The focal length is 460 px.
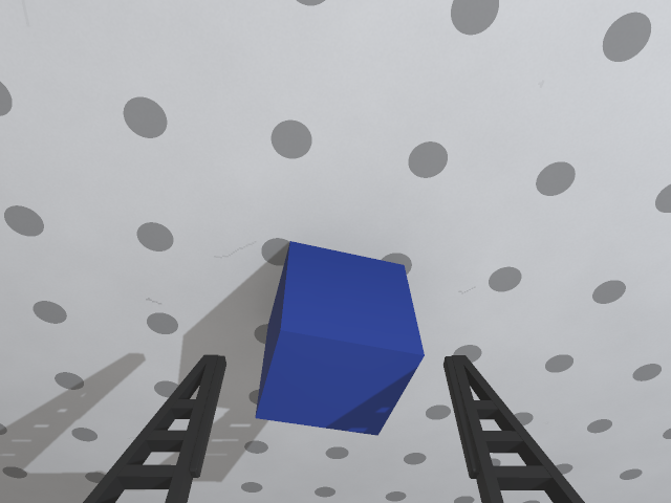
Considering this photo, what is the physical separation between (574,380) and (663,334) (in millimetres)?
42

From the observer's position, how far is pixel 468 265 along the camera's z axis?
17.1 cm

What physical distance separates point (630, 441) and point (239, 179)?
0.248 metres

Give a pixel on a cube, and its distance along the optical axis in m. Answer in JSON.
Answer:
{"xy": [338, 342], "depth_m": 0.131}

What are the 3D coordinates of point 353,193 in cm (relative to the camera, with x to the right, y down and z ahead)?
(0.6, -1.9, 15.2)

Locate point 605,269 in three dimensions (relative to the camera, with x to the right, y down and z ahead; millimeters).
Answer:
(103, 7, 173)

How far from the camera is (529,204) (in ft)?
0.510

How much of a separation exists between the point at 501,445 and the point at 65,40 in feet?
0.507

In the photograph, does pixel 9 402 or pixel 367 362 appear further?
pixel 9 402

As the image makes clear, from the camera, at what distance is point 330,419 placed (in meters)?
0.154

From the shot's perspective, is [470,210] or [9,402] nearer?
[470,210]

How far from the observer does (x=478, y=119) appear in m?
0.137

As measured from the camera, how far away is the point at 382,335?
13.7 centimetres

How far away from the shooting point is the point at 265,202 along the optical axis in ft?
0.503

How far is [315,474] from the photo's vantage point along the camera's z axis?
0.852 feet

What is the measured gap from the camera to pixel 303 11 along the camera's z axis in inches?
4.69

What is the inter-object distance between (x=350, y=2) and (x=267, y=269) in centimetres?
9.3

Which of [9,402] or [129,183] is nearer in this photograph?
[129,183]
